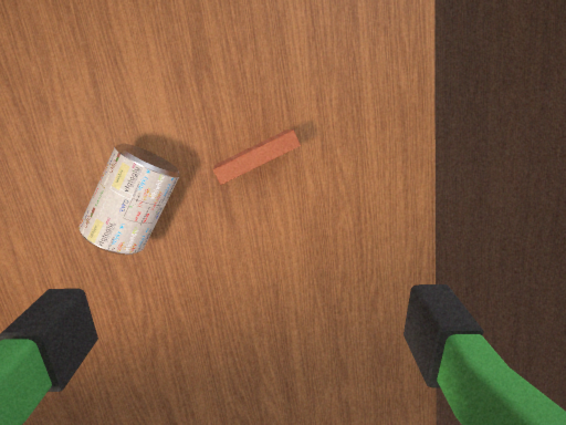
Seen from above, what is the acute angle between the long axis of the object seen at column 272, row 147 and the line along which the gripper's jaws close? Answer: 24 deg
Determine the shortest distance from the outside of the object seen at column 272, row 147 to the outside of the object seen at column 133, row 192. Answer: 4.0 centimeters
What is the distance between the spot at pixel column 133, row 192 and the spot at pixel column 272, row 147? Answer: 15.9 centimeters
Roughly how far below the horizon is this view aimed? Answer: 73 deg
